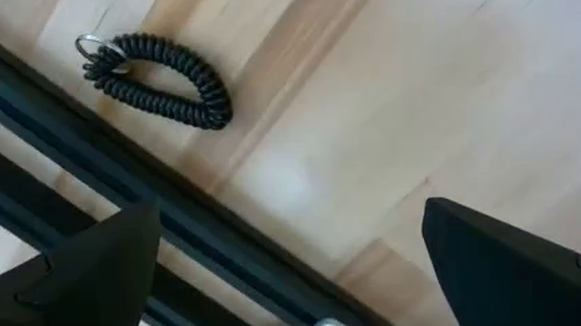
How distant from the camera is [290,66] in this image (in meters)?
0.171

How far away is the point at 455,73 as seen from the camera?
0.542 feet

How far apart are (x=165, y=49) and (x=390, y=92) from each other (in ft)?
0.291

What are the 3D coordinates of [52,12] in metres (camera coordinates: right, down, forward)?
(-0.099, -0.063, 0.171)

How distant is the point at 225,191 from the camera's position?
202 mm

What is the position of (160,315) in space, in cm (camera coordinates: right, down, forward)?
(-6.5, 7.6, 21.9)

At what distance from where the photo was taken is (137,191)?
0.185 metres

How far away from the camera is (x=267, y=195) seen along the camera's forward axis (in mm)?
200

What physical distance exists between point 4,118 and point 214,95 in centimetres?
9.2

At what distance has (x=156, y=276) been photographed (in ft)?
0.724

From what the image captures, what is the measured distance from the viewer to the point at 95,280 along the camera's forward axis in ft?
0.233

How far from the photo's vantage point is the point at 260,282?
0.203 metres

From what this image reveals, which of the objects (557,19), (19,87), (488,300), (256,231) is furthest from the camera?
(256,231)

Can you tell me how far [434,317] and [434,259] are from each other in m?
0.129

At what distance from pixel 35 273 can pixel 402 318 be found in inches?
7.60

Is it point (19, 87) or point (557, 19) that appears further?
point (19, 87)

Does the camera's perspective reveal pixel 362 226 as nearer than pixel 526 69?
No

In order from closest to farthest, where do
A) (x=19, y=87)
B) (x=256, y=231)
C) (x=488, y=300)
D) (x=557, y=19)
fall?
(x=488, y=300), (x=557, y=19), (x=19, y=87), (x=256, y=231)

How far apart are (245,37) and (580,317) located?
0.136 meters

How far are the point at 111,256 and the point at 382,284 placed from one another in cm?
16.3

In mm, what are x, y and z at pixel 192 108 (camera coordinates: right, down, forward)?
(-40, -22, 176)

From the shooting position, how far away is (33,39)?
178mm

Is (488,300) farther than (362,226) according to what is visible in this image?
No
